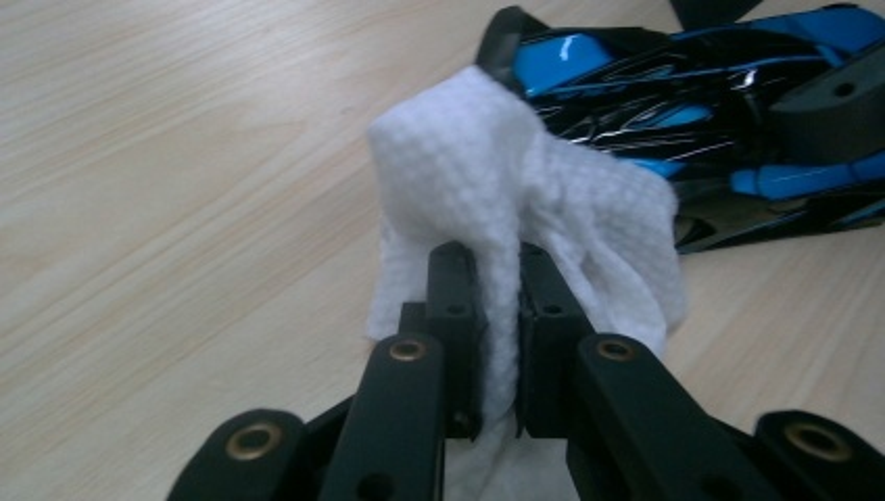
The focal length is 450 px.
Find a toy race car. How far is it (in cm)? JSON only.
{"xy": [739, 107], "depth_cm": 10.4}
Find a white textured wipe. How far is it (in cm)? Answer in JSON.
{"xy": [489, 184], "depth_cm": 7.4}
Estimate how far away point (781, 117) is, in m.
0.095
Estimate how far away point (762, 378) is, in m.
0.106
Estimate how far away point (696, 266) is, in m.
0.120
